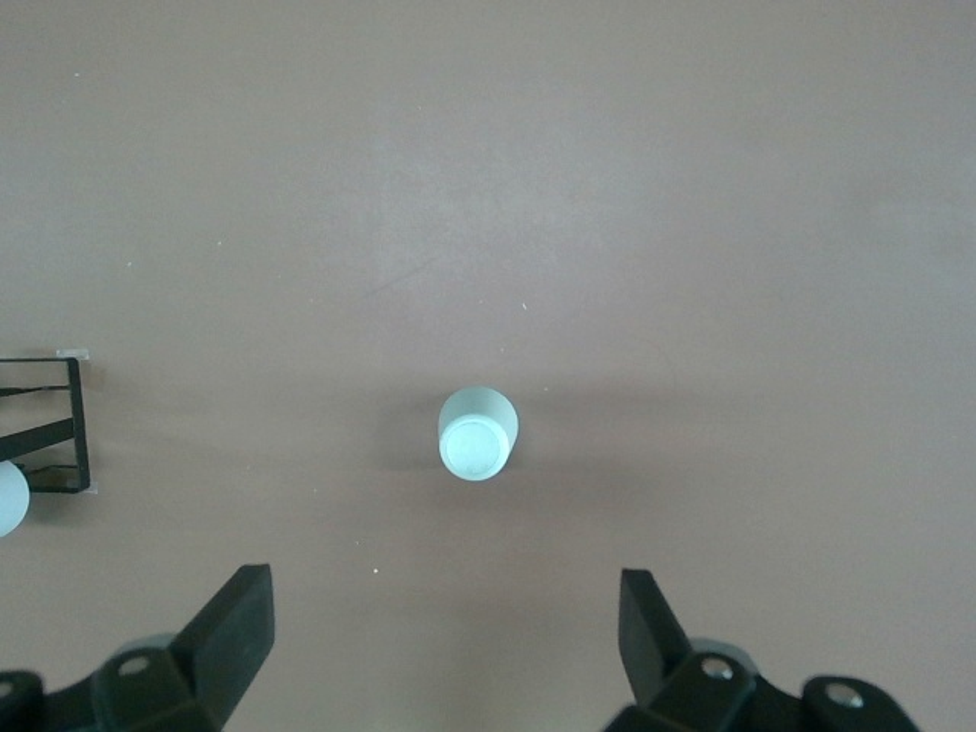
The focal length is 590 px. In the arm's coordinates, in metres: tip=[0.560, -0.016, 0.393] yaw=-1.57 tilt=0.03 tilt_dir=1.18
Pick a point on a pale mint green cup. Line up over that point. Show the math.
Pale mint green cup: pixel (478, 433)
Spot straight below the gripper: (486, 390)
Gap right in the image ≈ -0.005 m
Gap up in the image ≈ -0.025 m
Image right, in the arm's axes = (cos(yaw), sin(yaw)) = (cos(-1.57), sin(-1.57)) = (0.001, -1.000)
Image up, in the arm's axes = (-sin(yaw), cos(yaw)) = (1.000, 0.001)
Move = gap right × image right + gap up × image up = -0.005 × (0.001, -1.000) + (-0.025) × (1.000, 0.001) = (-0.025, 0.005) m
Target = tip + move = (0.560, -0.016) + (-0.025, 0.005) = (0.535, -0.011) m
Distance to move = √((-0.025)² + 0.005²) = 0.025 m
Already lined up (within 0.02 m)? 0.025 ≥ 0.02, so no
